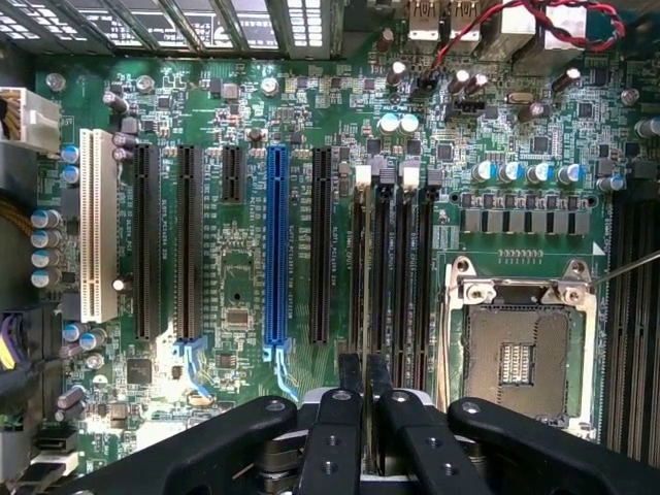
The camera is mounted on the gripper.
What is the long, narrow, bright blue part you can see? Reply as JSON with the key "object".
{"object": "expansion slot"}
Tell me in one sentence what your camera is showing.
My black gripper is over a green computer motherboard with rows of long slots, small capacitors and an empty processor socket.
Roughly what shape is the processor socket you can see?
Roughly square
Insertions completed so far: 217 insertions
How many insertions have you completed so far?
217 insertions
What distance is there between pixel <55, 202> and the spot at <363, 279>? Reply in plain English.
Roughly 14.9 cm.
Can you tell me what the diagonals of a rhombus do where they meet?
They cross at right angles and cut each other in half.
